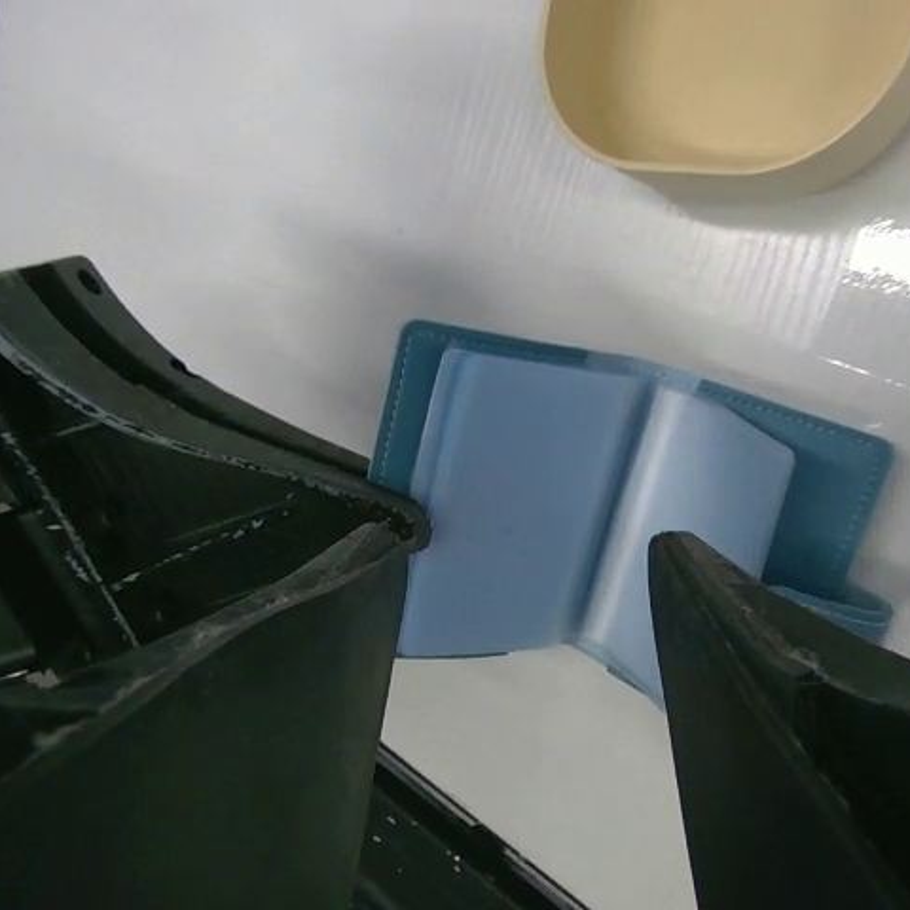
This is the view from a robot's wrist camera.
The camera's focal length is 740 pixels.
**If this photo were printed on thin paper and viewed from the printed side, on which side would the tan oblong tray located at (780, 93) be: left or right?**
right

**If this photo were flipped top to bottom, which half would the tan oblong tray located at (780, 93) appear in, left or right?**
right

